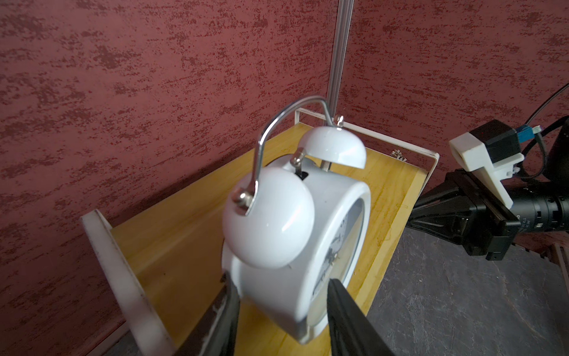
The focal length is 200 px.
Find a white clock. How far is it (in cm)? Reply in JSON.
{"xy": [297, 211], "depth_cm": 6.6}
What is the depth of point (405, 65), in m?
0.596
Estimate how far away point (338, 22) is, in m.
0.630
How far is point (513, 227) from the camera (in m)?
0.216
